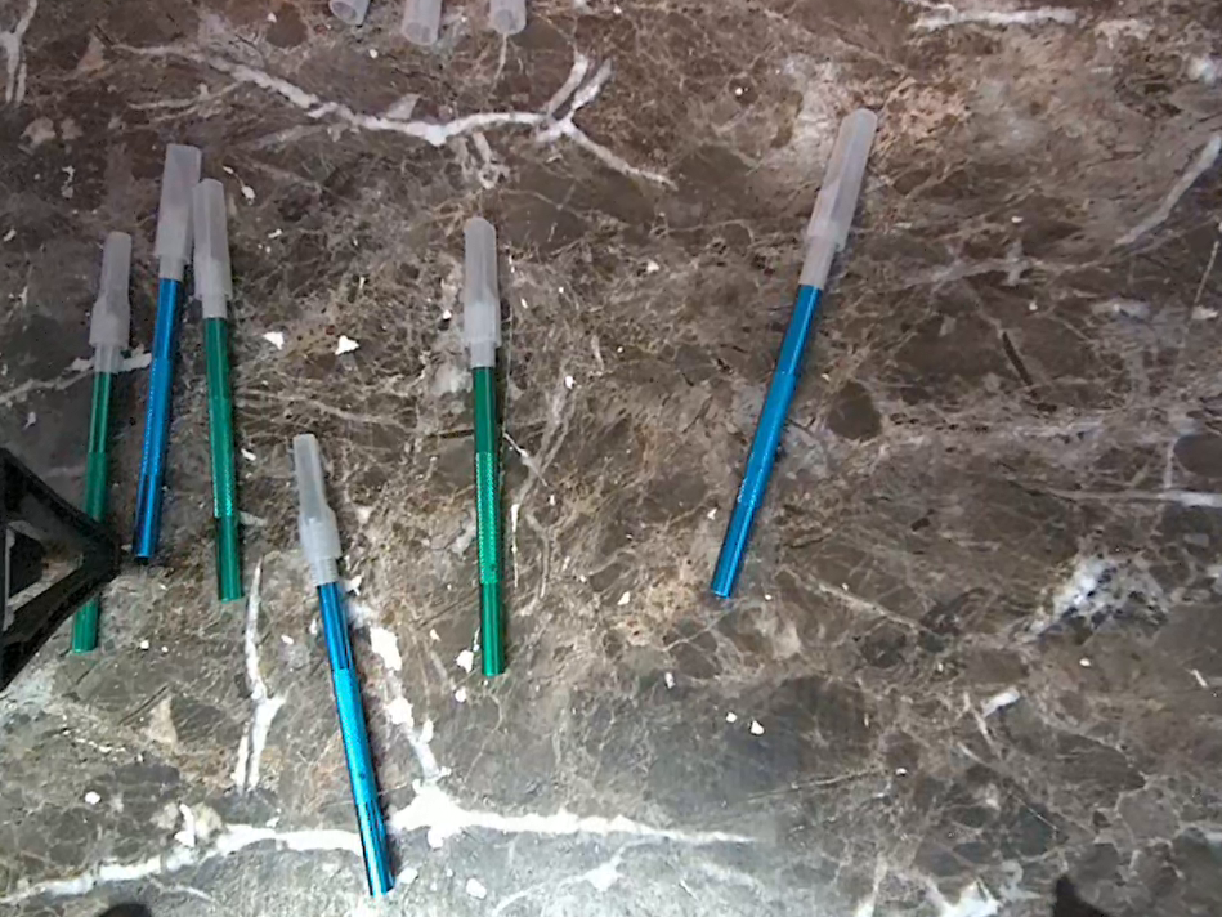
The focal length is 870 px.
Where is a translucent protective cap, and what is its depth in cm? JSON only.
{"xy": [323, 544], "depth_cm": 29.1}
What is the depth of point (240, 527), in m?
0.308
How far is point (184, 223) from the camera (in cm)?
31.8
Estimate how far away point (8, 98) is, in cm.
35.3
